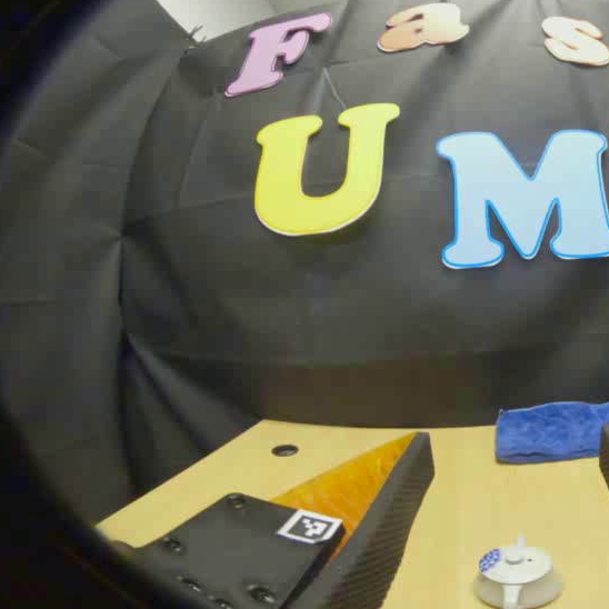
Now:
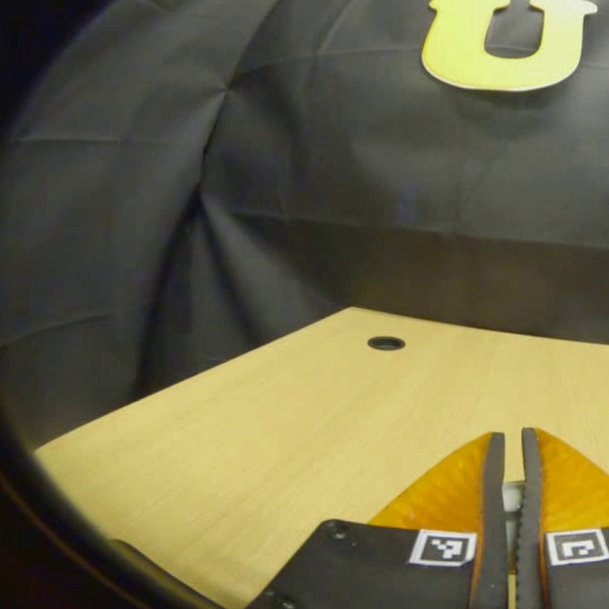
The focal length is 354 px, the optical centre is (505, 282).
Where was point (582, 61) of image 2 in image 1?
[386, 181]
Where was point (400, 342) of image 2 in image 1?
[295, 448]
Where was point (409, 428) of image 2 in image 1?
hidden
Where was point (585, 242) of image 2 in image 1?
[417, 351]
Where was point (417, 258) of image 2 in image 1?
[295, 381]
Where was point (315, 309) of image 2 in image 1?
[238, 423]
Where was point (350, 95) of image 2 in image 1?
[212, 248]
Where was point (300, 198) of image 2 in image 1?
[200, 341]
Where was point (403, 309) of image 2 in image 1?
[302, 418]
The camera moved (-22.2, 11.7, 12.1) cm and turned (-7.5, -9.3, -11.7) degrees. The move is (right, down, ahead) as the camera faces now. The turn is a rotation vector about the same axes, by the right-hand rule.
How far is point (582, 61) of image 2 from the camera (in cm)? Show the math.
In image 1: (386, 181)
Lens distortion: too large to triangulate
Depth ≈ 56.0 cm
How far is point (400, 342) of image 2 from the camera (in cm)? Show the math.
In image 1: (295, 448)
Lens distortion: too large to triangulate
Depth ≈ 53.2 cm
